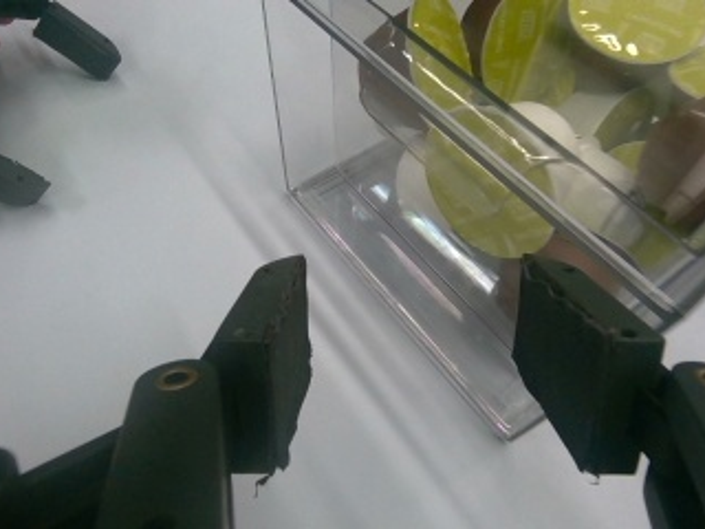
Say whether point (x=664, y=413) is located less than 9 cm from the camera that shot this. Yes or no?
yes
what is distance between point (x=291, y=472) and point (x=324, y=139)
14.6 cm
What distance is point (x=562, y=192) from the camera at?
13.0 cm
